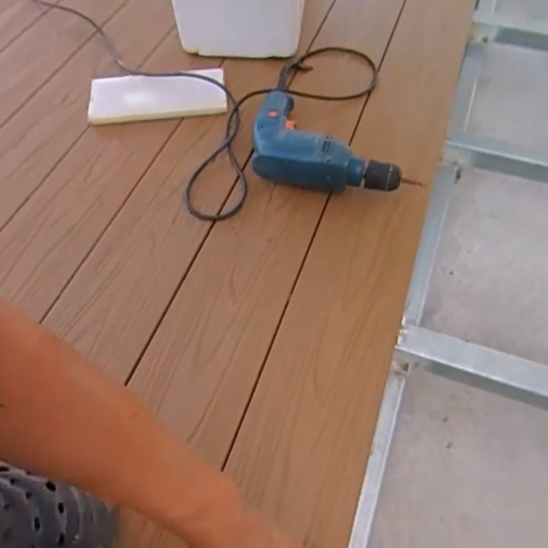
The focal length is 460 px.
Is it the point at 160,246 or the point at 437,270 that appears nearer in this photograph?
the point at 160,246

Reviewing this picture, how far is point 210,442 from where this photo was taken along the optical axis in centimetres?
49.5

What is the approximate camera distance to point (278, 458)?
0.487 m

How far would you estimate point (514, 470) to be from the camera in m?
0.611

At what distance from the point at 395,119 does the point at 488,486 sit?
1.873ft

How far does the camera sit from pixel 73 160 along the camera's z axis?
2.474 feet

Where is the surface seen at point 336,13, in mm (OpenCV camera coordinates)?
(134, -557, 992)

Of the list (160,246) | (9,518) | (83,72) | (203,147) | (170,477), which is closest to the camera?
(170,477)

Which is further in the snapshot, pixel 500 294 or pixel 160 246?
pixel 500 294

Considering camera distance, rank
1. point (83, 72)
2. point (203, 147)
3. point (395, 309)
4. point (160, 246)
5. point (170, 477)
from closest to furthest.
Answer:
point (170, 477) → point (395, 309) → point (160, 246) → point (203, 147) → point (83, 72)

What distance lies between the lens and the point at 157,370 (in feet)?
1.798

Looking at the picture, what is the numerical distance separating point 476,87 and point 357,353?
2.323 ft

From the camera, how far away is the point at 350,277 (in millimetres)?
611

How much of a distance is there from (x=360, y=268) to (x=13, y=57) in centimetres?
79.5

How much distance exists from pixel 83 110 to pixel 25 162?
0.133m

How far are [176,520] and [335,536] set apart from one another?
0.186 metres

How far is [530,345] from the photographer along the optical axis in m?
0.703

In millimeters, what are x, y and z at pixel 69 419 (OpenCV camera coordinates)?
(-130, 93, 295)

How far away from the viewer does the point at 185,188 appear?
2.320 ft

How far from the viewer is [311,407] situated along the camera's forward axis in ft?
1.694

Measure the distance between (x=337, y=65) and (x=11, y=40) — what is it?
0.645 m

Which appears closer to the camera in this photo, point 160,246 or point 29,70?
point 160,246

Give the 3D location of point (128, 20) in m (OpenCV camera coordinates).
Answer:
(-0.348, -0.608, 1.111)
